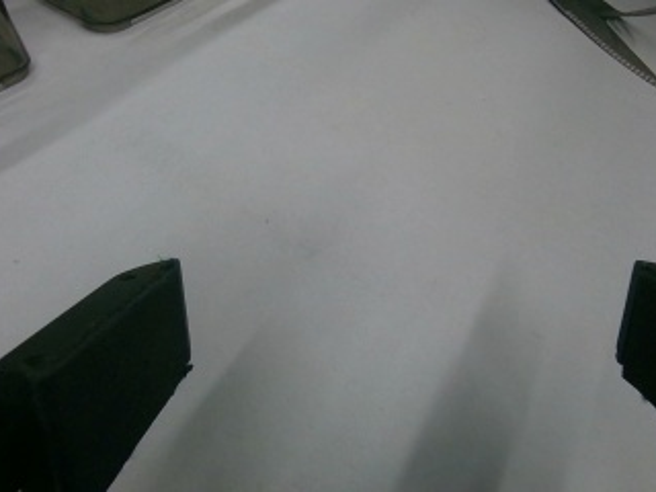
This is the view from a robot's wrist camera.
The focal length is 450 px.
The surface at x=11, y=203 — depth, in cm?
13.6 cm
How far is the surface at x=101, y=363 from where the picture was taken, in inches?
2.5 in
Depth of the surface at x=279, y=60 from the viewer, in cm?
19.0 cm
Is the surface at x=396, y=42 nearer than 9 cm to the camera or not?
No
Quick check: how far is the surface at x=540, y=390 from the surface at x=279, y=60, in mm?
160 mm
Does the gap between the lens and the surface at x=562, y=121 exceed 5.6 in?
Yes
